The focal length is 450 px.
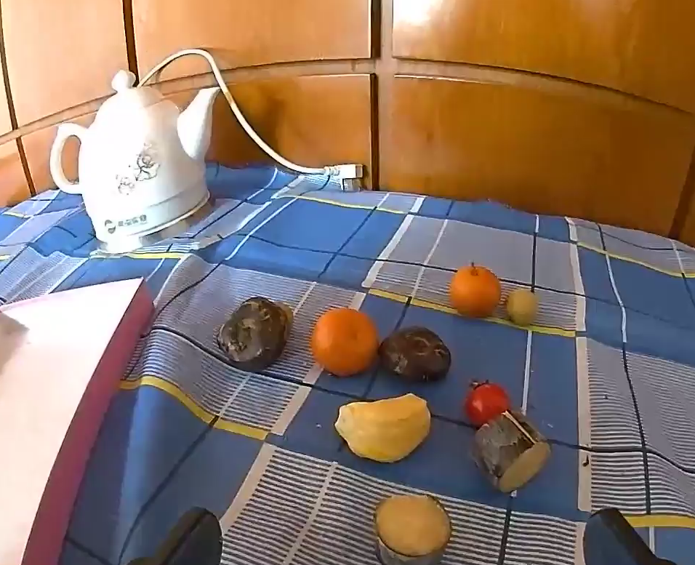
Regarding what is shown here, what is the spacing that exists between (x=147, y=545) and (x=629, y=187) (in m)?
0.572

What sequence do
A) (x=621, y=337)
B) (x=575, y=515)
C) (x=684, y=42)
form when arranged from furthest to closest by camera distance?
(x=684, y=42) → (x=621, y=337) → (x=575, y=515)

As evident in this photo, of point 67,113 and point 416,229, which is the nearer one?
point 416,229

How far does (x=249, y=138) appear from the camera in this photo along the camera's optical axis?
0.598 metres

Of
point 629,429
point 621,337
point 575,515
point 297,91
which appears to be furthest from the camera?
point 297,91

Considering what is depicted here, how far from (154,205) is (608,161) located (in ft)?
1.682

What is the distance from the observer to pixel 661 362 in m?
0.274

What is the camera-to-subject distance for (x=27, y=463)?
0.220 metres

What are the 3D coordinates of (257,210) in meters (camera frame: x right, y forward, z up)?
(-0.105, 0.514, 0.086)

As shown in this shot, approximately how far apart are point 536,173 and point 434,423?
0.375 m

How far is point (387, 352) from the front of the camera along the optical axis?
0.269 meters

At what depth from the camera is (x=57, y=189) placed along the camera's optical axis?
759 millimetres

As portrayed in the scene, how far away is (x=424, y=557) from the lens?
154 millimetres

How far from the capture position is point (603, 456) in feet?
0.693

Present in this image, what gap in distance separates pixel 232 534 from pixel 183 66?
607 mm

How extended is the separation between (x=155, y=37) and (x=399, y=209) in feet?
1.488

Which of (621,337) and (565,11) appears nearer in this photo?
(621,337)

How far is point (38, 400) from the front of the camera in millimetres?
269

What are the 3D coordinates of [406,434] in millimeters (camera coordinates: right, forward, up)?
(29, 216, -77)

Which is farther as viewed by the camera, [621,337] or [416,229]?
[416,229]

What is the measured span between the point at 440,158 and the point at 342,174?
0.396ft

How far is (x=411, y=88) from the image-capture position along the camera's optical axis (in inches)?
19.58

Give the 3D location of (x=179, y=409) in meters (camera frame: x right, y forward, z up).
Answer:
(-0.101, 0.246, -0.070)
